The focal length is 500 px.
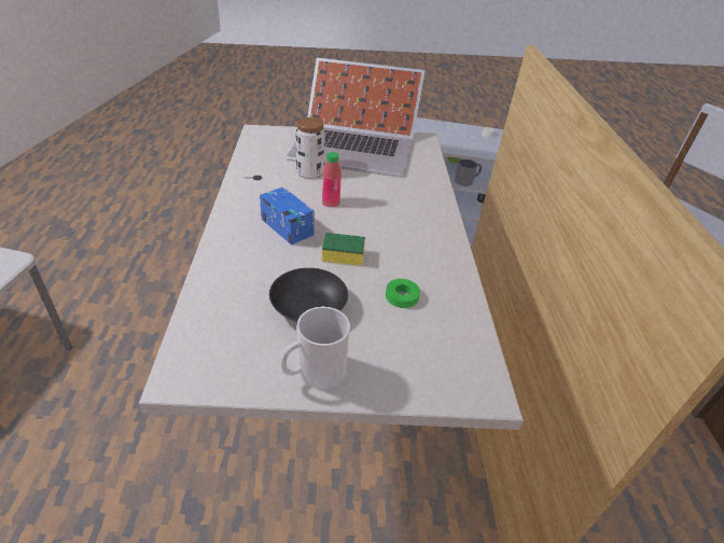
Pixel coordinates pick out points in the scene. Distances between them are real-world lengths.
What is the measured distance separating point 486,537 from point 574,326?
78.8 centimetres

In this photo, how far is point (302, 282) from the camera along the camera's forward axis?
102.5 centimetres

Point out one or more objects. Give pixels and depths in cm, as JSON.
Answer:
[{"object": "bottle", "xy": [331, 181], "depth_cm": 122.1}, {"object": "mug", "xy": [320, 358], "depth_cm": 79.2}, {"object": "laptop", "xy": [365, 113], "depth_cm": 158.4}, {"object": "box", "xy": [287, 214], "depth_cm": 110.7}]

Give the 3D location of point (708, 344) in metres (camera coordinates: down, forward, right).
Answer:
(0.104, 0.746, 0.493)

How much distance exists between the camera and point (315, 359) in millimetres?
796

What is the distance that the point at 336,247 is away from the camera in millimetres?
1081

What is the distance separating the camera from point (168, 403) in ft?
2.609

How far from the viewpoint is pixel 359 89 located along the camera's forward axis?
5.182ft

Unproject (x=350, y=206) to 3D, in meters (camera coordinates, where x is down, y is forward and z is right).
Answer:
(-0.168, 1.281, -0.030)

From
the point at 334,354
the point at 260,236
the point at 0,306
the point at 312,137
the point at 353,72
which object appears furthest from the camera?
the point at 0,306

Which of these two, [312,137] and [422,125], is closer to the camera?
[312,137]

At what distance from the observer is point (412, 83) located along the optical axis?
156.1 cm

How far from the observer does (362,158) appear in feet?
4.775

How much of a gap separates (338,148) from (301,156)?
0.657ft

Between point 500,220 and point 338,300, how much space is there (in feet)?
2.803

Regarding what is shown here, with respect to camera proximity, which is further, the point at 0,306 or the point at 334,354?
the point at 0,306

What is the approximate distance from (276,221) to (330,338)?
0.384 meters

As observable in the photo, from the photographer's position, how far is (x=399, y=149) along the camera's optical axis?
4.980ft
